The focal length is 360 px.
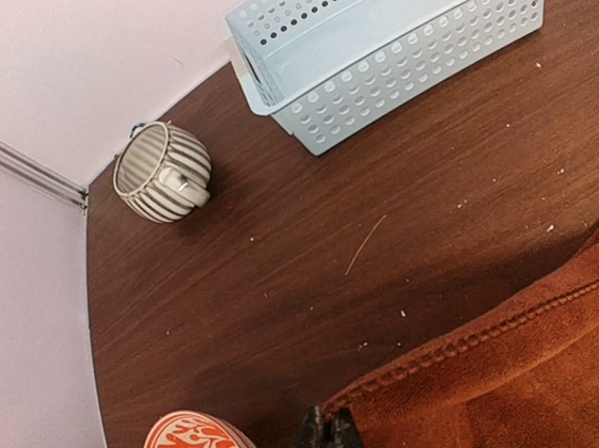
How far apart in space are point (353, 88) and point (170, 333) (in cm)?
28.2

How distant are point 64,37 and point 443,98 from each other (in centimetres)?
48.4

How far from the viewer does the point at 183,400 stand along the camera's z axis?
296 millimetres

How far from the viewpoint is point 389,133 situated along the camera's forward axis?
29.9cm

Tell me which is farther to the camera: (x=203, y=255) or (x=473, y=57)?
(x=203, y=255)

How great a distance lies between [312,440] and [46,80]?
1.881 ft

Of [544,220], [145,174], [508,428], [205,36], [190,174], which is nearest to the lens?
[508,428]

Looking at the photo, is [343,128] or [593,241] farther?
[343,128]

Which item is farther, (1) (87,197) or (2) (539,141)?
(1) (87,197)

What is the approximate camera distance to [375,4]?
1.221ft

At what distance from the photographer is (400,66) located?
0.258 metres

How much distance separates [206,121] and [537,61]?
1.244 ft

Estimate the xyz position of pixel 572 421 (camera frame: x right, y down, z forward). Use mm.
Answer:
(164, 120, 150)

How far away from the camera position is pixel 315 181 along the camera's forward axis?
316 millimetres

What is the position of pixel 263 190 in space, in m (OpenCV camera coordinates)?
(-0.035, -0.032, 0.341)

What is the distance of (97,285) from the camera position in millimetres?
427

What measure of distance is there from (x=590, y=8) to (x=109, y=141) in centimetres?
69.8

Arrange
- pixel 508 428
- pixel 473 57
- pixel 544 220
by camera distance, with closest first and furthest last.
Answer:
pixel 508 428 < pixel 544 220 < pixel 473 57

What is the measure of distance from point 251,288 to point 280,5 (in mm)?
320

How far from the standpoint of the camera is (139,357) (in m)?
0.341

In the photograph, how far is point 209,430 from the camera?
23.9cm

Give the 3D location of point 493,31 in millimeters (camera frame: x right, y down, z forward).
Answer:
(166, -171, 251)

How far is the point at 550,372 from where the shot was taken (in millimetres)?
171
